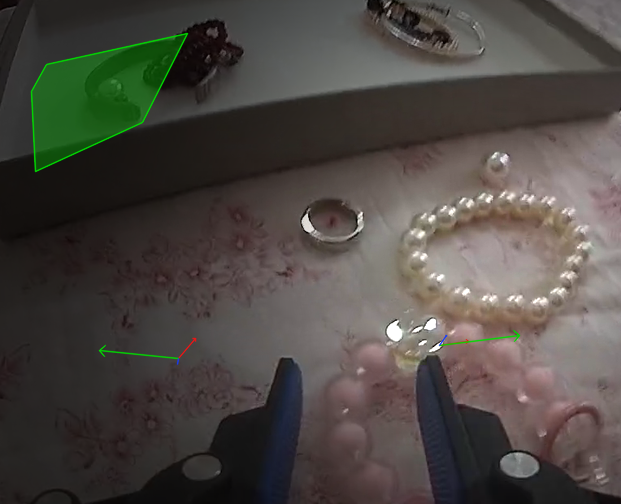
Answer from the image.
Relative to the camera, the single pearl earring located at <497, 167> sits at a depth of 19.8 centimeters.
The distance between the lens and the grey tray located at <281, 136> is 18.1 centimeters.
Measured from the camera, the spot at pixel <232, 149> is 17.8 centimeters away.
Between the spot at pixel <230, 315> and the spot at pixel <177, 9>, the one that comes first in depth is the spot at pixel <230, 315>.
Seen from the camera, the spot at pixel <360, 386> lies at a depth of 13.8 centimeters.
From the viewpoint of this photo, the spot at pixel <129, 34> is 26.8 centimeters away.
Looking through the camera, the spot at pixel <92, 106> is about 21.5 centimeters away.
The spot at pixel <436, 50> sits 26.1 centimeters from the camera.
